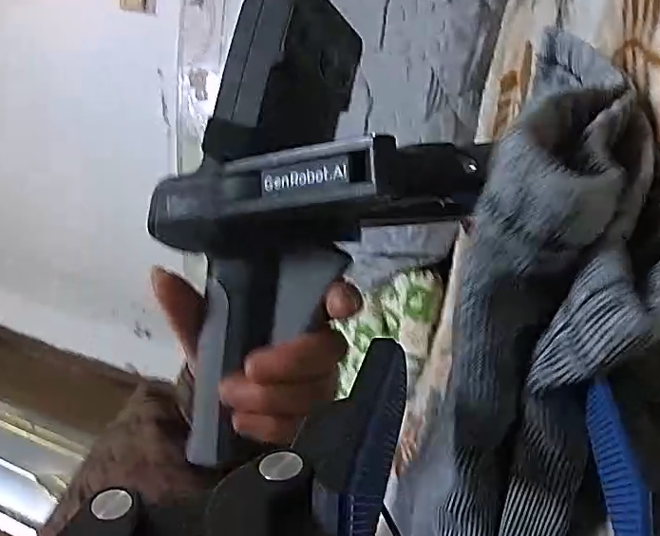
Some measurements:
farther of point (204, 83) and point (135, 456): point (204, 83)
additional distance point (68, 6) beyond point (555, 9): 752 mm
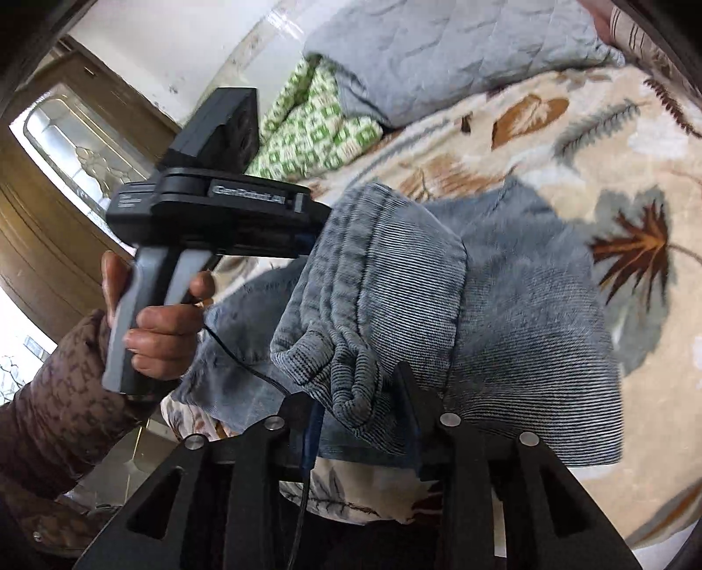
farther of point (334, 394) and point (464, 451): point (334, 394)
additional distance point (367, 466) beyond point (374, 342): 23 mm
